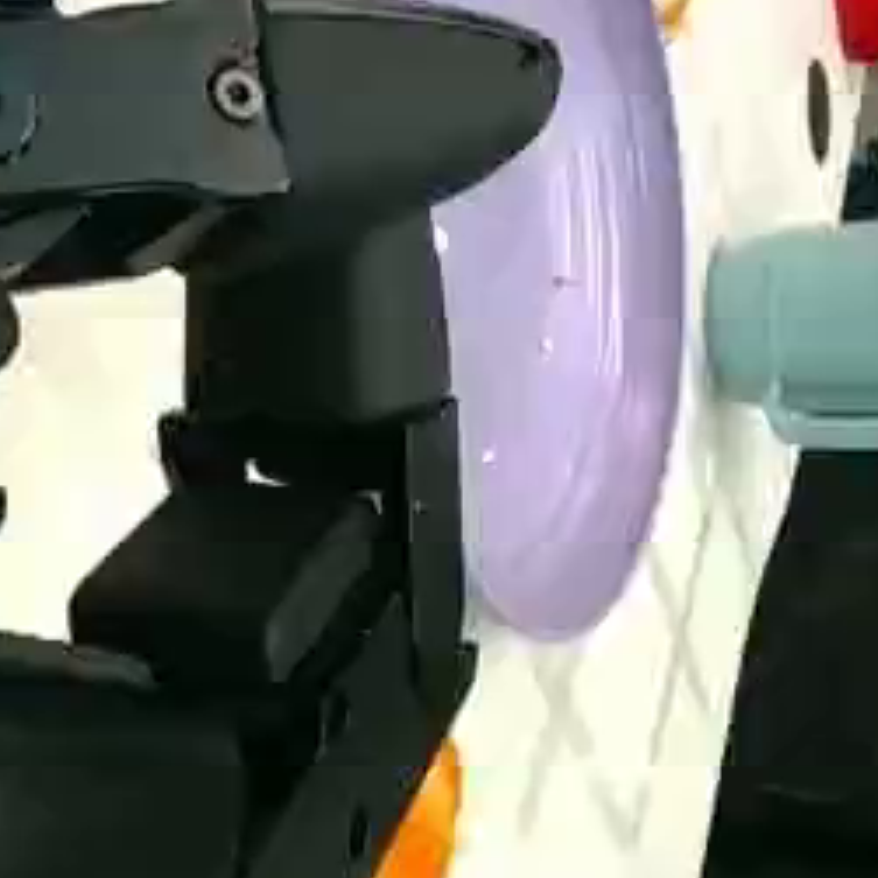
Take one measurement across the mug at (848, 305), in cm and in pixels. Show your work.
Physical span ≈ 8.7 cm
Edges: (840, 227), (865, 450)
Span in pixels = √((865 − 840)² + (450 − 227)²) = 224 px
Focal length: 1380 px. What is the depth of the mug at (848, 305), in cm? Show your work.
Depth = focal length × physical span ÷ span in pixels = 1380 × 8.7 ÷ 224 = 53.6 cm
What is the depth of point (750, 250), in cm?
53.8
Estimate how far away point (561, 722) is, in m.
0.39
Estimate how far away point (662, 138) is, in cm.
39.5
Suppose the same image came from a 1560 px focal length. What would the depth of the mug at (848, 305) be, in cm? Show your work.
Depth = focal length × physical span ÷ span in pixels = 1560 × 8.7 ÷ 224 = 60.6 cm
